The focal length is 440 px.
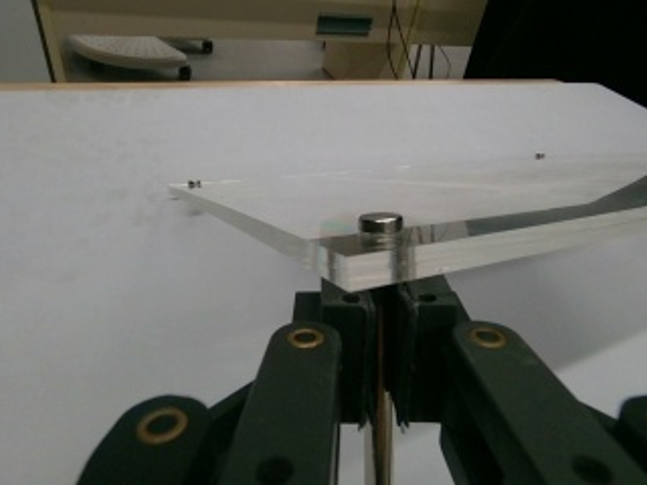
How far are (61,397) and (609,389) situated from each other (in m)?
0.259

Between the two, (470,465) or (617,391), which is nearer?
(470,465)

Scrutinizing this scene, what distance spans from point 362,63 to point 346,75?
0.539 ft

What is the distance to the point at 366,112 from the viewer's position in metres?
0.434

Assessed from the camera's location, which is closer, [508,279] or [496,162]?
[508,279]

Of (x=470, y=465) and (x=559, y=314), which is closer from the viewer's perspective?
(x=470, y=465)

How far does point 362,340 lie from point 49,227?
233mm

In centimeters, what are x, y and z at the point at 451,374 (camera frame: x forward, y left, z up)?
(7.2, -2.1, -2.2)

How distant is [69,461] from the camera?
160mm

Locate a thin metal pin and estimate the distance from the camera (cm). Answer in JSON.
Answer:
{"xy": [379, 403], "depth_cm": 8.7}

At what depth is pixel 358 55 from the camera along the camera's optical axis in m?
1.792

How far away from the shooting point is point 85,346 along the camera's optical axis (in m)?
0.196

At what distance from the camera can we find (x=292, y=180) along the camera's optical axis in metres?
0.314

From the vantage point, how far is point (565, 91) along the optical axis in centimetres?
59.4

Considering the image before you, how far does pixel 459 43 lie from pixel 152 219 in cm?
171.6

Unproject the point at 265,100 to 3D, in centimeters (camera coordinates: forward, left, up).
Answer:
(41.6, 5.5, 13.5)

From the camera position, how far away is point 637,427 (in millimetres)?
54

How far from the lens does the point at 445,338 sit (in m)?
0.077
